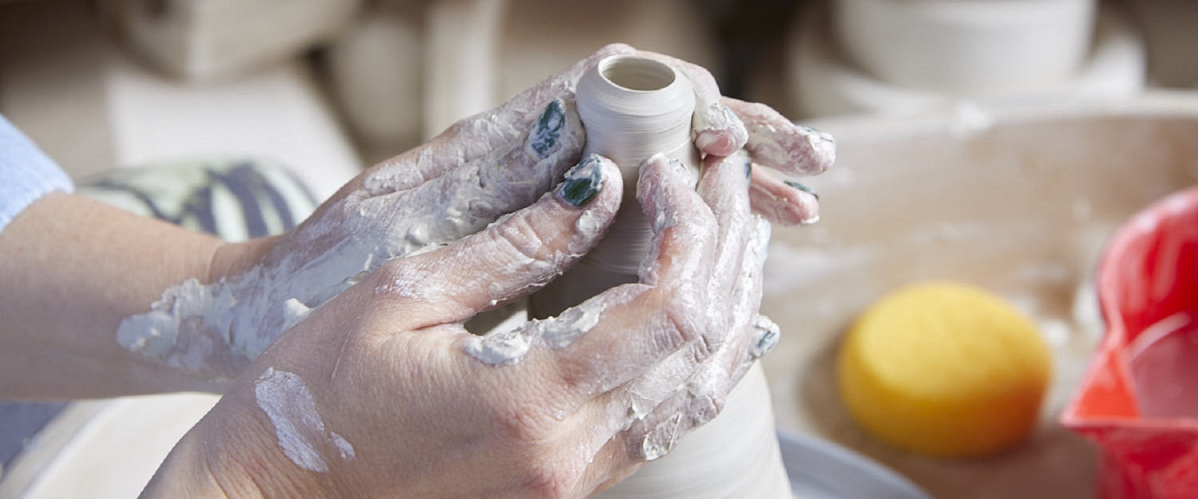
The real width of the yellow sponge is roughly 0.08 m.
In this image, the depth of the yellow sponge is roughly 0.57 m.
